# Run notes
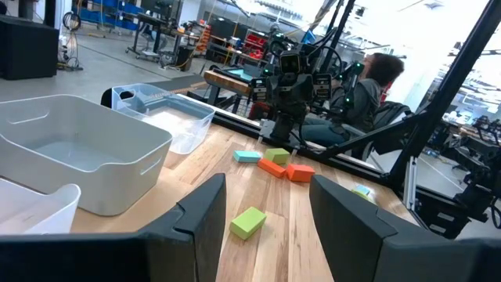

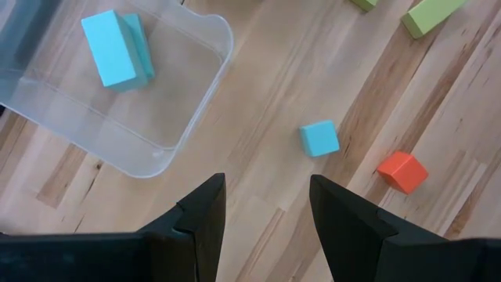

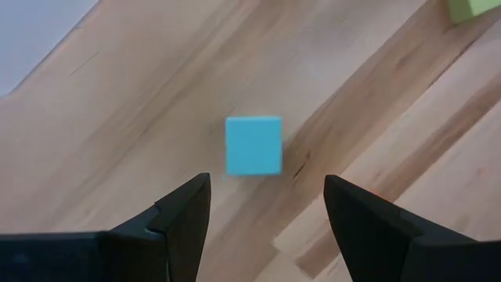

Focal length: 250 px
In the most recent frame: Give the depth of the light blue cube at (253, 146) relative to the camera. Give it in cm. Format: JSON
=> {"result_cm": 13.3}
